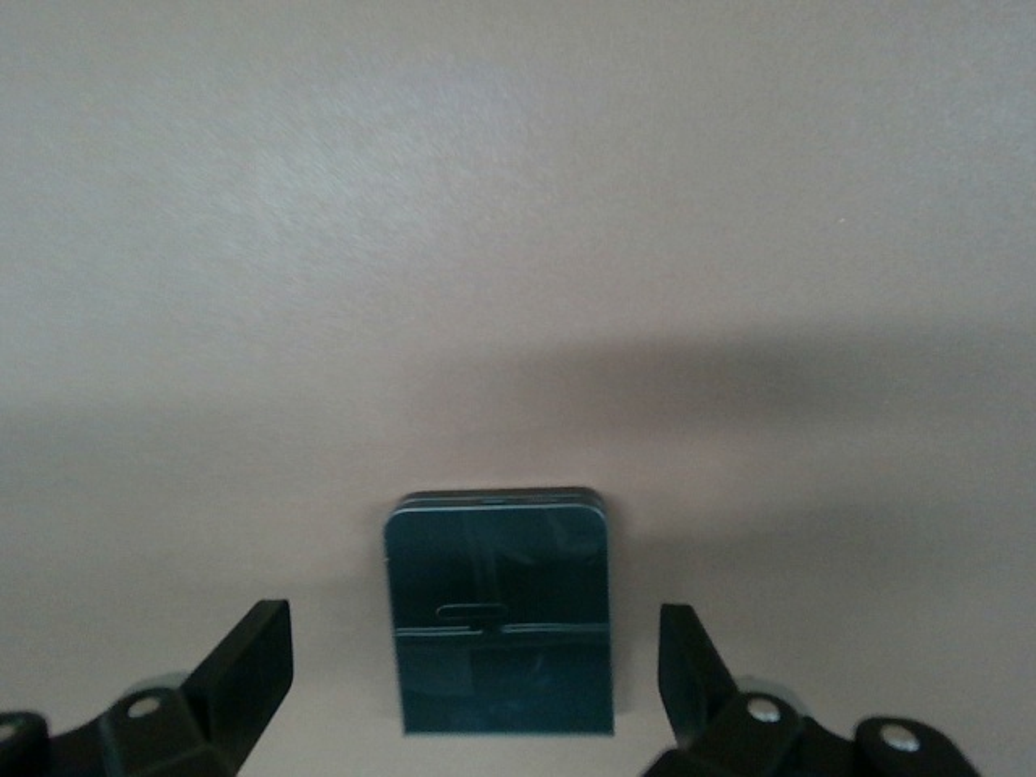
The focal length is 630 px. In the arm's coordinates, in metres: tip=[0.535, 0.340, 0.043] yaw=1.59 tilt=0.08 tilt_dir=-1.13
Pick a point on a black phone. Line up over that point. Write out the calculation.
Black phone: at (497, 615)
Going straight down, the gripper lands at: (493, 565)
Offset right in the image ~ 0.001 m
Offset up in the image ~ -0.017 m
Image right, in the arm's axes = (cos(yaw), sin(yaw)) = (cos(1.59), sin(1.59)) = (-0.019, 1.000)
Image up, in the arm's axes = (-sin(yaw), cos(yaw)) = (-1.000, -0.019)
Move = offset right * image right + offset up * image up = 0.001 * (-0.019, 1.000) + (-0.017) * (-1.000, -0.019) = (0.017, 0.001) m
New position = tip + move = (0.535, 0.340) + (0.017, 0.001) = (0.552, 0.341) m
Distance to move = sqrt(0.017**2 + 0.001**2) = 0.017 m
Lined up to begin with (within 0.02 m)? 0.017 < 0.02, so yes
